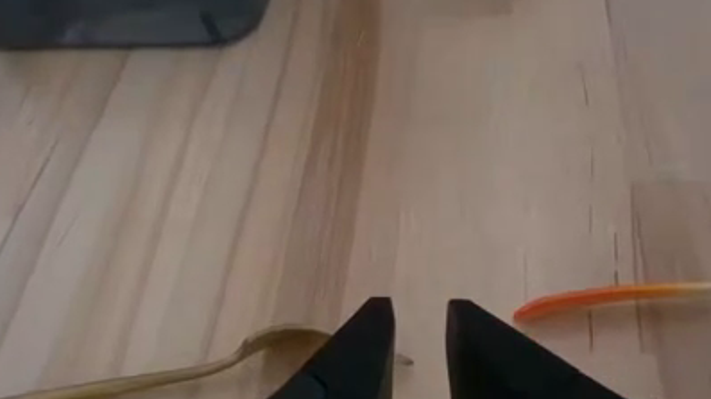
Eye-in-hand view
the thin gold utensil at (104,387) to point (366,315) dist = 167mm
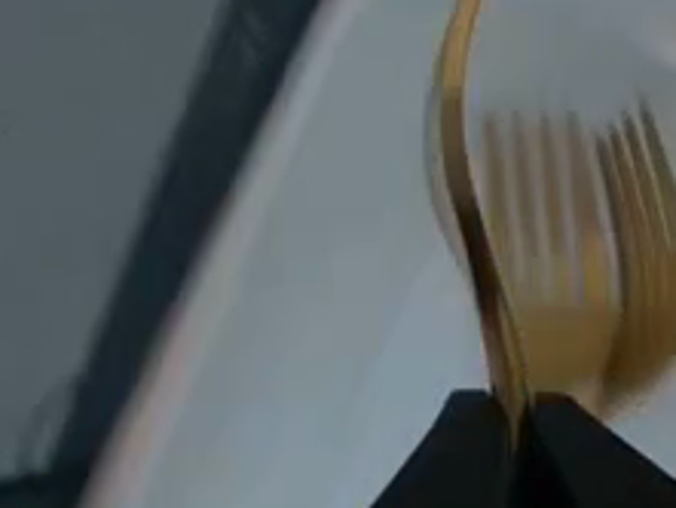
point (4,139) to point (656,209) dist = 1127mm
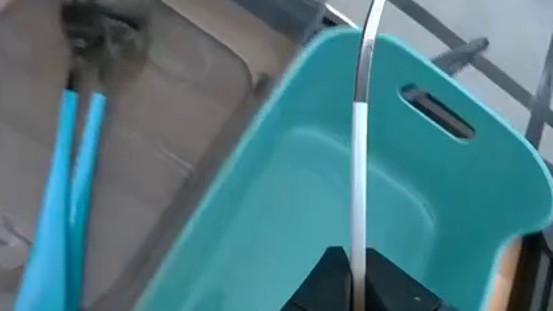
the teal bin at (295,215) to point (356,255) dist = 147mm
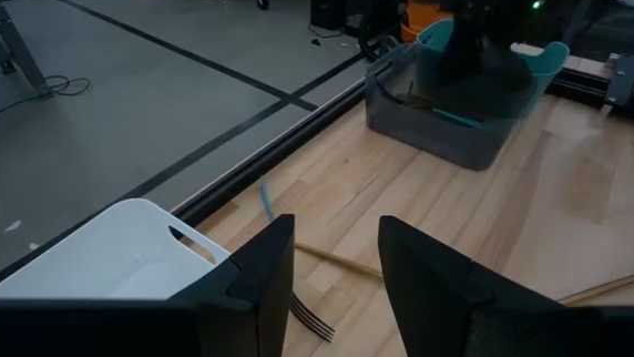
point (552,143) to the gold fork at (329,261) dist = 363mm
